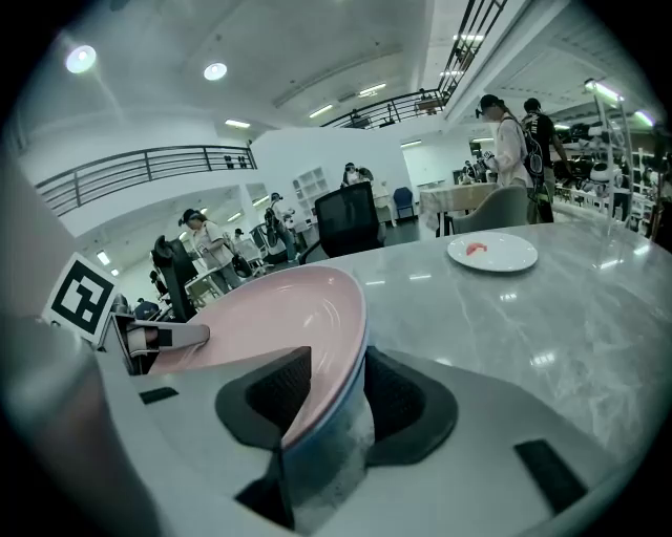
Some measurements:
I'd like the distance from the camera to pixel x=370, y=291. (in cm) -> 24.5
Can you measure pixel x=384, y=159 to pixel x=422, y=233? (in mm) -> 2011
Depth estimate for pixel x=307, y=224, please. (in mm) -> 3704
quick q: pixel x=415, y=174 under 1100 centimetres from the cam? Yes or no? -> yes
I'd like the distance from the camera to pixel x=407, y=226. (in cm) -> 324.8
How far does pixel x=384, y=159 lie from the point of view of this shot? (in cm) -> 313.4
